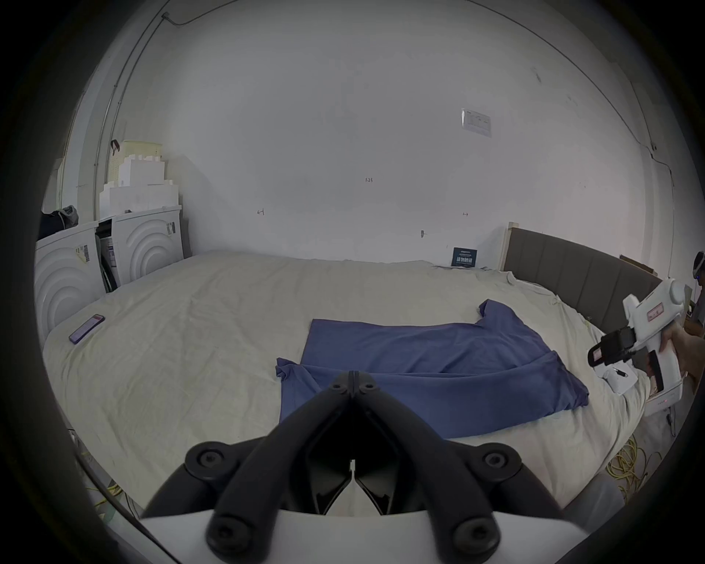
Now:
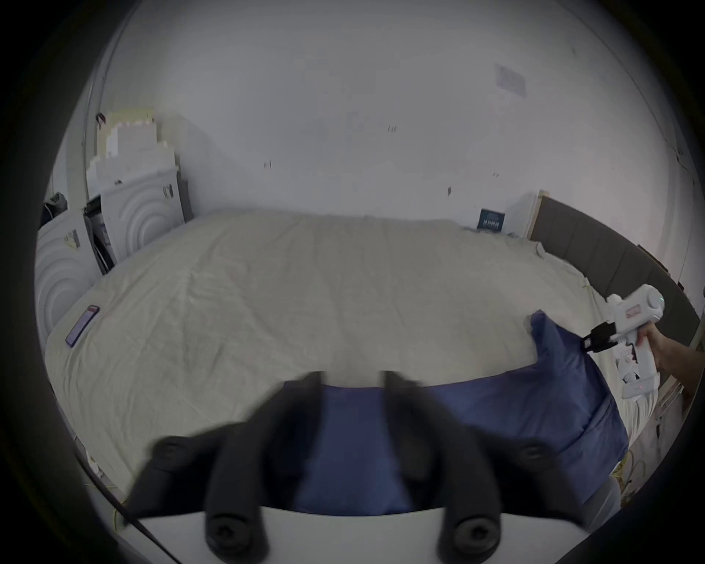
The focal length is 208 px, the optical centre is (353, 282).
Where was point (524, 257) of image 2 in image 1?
[492, 286]
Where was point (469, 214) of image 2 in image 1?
[441, 254]
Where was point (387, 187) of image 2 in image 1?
[365, 234]
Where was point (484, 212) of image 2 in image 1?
[456, 250]
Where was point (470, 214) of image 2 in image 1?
[443, 254]
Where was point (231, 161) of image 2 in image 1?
[228, 207]
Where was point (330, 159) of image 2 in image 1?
[315, 209]
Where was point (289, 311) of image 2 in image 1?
[270, 330]
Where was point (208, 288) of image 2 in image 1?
[205, 311]
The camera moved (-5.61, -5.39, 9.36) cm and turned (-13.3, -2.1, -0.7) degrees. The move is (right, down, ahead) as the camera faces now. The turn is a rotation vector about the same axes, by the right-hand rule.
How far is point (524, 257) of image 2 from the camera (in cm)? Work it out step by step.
Match in image 1: (492, 286)
Lens distortion: too large to triangulate
Depth by eye ≈ 69.3 cm
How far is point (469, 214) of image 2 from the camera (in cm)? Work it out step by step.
Match in image 1: (441, 254)
Lens distortion: too large to triangulate
Depth by eye ≈ 102.5 cm
